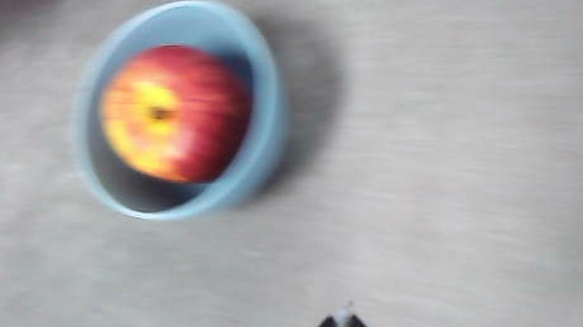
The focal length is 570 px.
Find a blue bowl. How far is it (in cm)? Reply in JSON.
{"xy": [212, 27], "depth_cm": 31.7}
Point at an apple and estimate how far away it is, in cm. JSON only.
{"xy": [176, 107], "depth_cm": 28.9}
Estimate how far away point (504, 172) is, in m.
0.288
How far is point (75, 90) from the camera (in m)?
0.403
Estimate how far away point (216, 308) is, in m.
0.331
